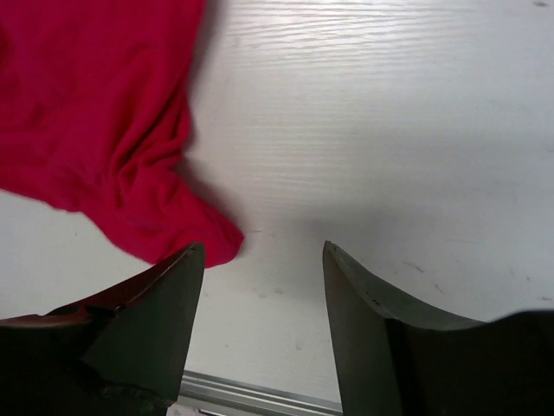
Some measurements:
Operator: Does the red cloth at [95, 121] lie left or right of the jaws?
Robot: It's left for the red cloth at [95, 121].
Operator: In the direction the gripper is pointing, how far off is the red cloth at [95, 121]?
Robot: 10.4cm ahead.
